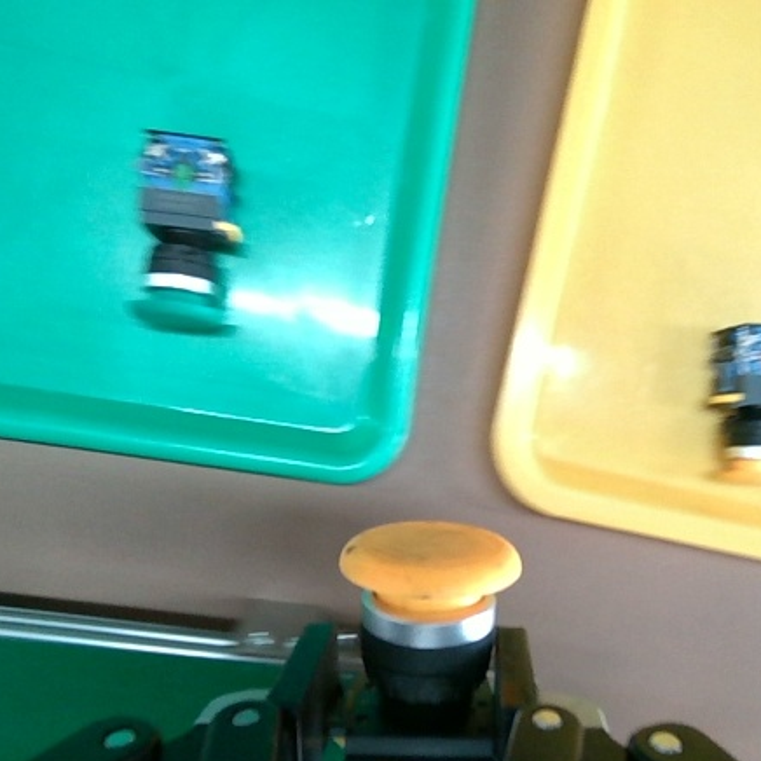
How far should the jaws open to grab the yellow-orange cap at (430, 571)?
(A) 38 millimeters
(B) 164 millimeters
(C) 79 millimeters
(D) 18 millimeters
(A) 38 millimeters
